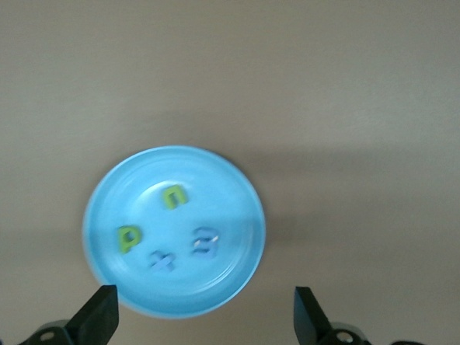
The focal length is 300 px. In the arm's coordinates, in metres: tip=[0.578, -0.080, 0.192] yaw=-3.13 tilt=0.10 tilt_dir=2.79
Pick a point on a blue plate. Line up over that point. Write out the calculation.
Blue plate: pixel (129, 178)
Going straight down, the gripper lands at: (200, 222)
Gap right in the image: about -0.078 m
Gap up in the image: about 0.056 m
Image right, in the arm's axes = (cos(yaw), sin(yaw)) = (cos(-3.13), sin(-3.13)) = (-1.000, -0.012)
Image up, in the arm's axes = (-sin(yaw), cos(yaw)) = (0.012, -1.000)
Move = gap right * image right + gap up * image up = -0.078 * (-1.000, -0.012) + 0.056 * (0.012, -1.000) = (0.079, -0.055) m
Goal = tip + move = (0.578, -0.080) + (0.079, -0.055) = (0.657, -0.135) m
Distance to move = sqrt(0.079^2 + (-0.055)^2) = 0.096 m
Lined up before the move (within 0.02 m)? 0.096 >= 0.02, so no
